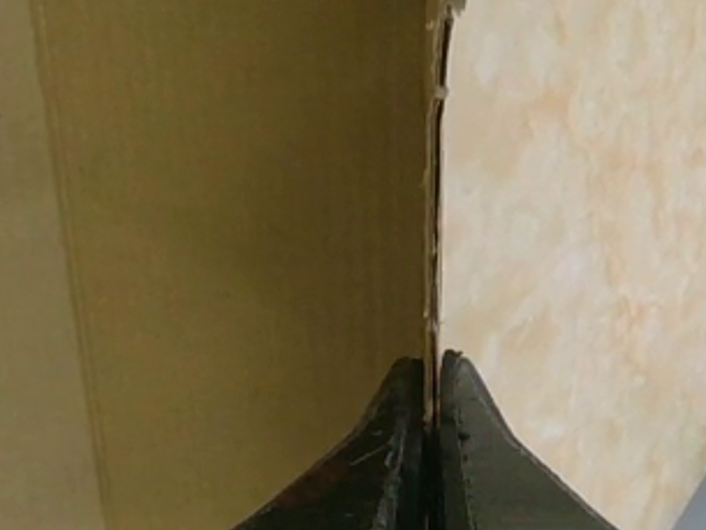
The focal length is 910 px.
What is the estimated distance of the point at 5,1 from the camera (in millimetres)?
193

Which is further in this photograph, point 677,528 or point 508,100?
point 677,528

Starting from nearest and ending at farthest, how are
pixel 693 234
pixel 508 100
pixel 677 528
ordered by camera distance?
pixel 508 100 → pixel 693 234 → pixel 677 528

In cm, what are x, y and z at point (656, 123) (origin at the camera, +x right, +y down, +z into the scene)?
(15.7, -7.3, 45.5)

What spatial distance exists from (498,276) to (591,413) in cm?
14.3

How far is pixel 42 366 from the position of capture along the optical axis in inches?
8.54

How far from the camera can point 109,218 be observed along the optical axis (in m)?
0.21

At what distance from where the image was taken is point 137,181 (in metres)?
0.21

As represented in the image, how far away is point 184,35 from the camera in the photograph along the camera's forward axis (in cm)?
20.0

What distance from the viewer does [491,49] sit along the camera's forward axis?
1.109ft

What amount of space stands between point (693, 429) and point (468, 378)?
1.781 feet

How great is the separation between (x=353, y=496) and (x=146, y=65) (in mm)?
139

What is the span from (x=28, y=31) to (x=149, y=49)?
0.080 ft

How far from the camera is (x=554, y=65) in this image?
14.63 inches

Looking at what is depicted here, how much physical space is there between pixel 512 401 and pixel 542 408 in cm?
3.1

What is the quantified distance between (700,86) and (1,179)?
39.9cm

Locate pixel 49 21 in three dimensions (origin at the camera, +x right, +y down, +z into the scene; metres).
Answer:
(-0.064, -0.052, 0.199)

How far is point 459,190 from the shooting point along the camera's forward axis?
344 mm

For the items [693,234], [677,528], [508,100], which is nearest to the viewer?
[508,100]

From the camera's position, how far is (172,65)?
0.664ft

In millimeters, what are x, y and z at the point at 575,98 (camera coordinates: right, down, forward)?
(98, -73, 391)

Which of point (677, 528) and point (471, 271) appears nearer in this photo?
point (471, 271)

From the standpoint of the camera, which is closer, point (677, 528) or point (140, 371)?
point (140, 371)
